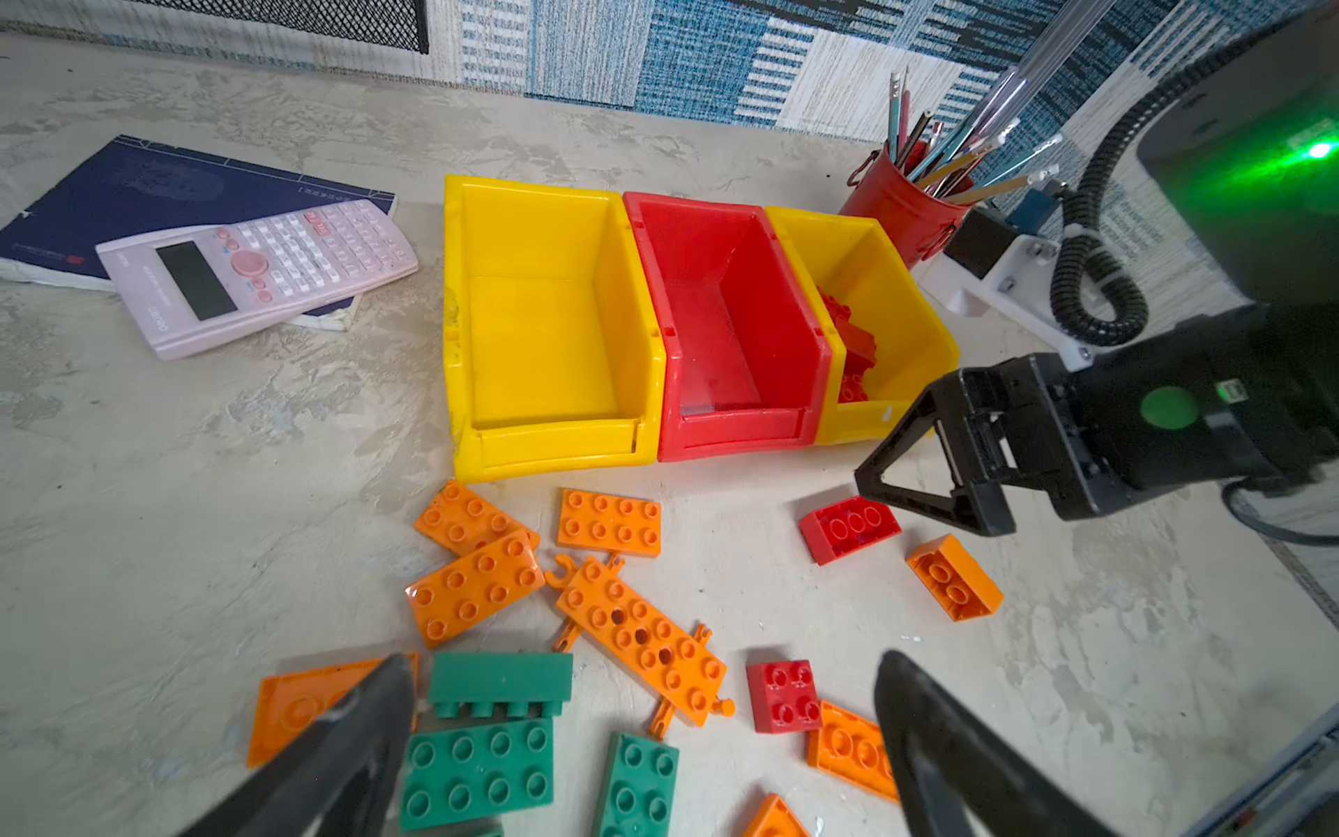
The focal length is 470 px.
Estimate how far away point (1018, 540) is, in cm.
38.5
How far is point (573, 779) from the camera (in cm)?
22.9
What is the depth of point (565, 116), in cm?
52.0
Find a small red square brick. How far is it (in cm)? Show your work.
Position in the image: (783, 696)
Edges: (752, 701), (816, 693)
Apparent span = √((816 - 752)² + (701 - 693)²) = 64 px
Real span ≈ 3.6 cm
Distance from the camera = focal length · real span / apparent span = 470 · 3.6 / 64 = 26.4 cm
